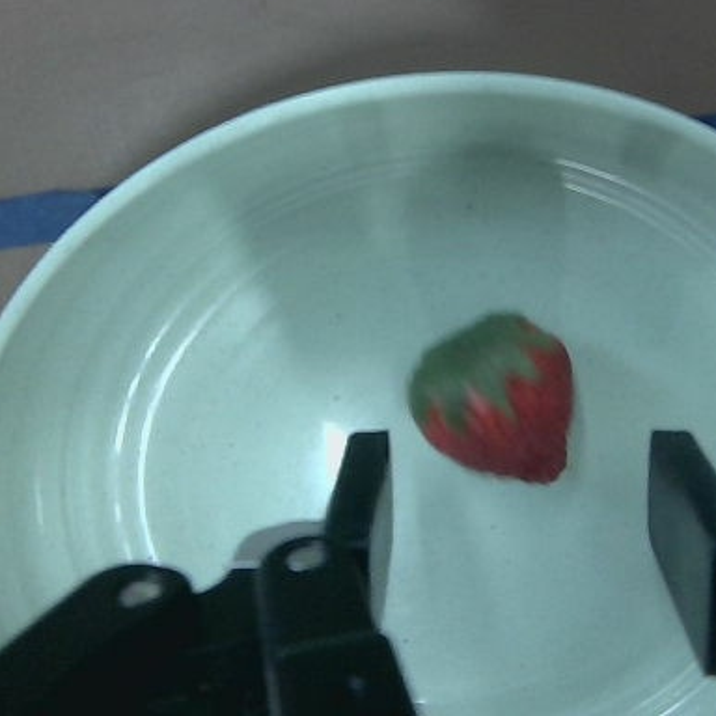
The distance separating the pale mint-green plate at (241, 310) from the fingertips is 6 centimeters.
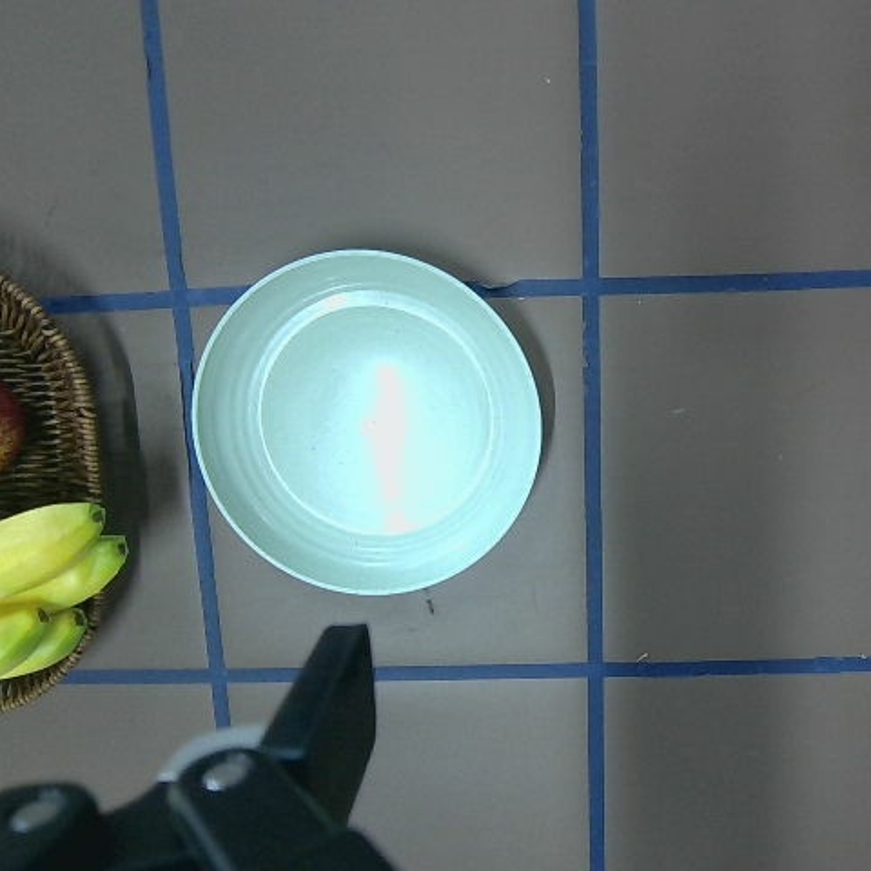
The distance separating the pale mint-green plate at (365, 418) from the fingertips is 36 centimeters.
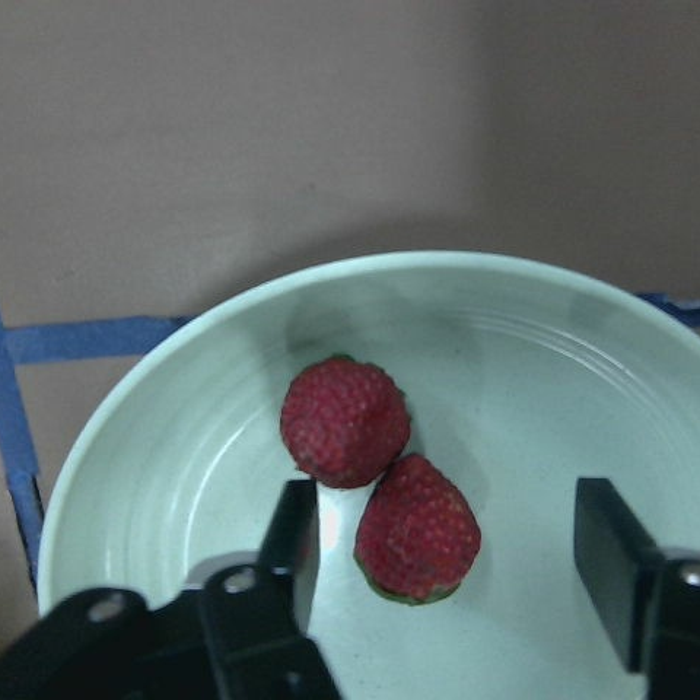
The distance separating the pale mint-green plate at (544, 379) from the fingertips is 5 centimeters.
